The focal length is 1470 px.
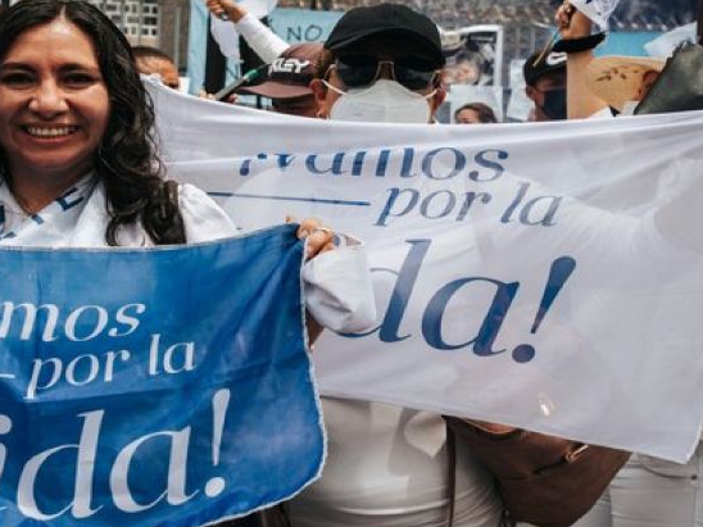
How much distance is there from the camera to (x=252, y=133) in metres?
3.38

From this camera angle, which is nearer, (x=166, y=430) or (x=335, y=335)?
(x=166, y=430)

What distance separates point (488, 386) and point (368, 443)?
1.00 ft

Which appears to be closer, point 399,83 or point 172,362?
point 172,362

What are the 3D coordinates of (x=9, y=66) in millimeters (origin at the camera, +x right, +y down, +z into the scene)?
(-614, -355, 2603)

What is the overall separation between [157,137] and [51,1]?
37 centimetres

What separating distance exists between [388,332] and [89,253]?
33.8 inches

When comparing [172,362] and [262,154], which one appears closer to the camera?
[172,362]

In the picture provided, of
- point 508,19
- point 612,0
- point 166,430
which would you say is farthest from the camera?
point 508,19

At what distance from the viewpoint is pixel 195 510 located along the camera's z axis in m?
2.38

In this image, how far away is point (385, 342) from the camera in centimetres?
306

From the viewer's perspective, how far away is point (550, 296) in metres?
3.08

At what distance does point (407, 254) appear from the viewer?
10.2 ft

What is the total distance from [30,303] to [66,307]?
0.06 metres

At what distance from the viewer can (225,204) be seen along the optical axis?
3.31 m

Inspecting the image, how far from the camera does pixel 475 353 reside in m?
3.07

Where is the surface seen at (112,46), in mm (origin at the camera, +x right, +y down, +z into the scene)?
(-437, -396, 2655)

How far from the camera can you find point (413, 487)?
279 centimetres

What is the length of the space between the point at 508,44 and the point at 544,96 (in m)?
12.1

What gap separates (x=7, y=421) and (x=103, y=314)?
0.24 meters

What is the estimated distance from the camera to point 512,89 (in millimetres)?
15888

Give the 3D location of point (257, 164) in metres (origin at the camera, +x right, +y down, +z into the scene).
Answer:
(-0.21, -0.22, 3.31)

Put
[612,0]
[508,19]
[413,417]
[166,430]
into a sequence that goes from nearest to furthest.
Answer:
1. [166,430]
2. [413,417]
3. [612,0]
4. [508,19]
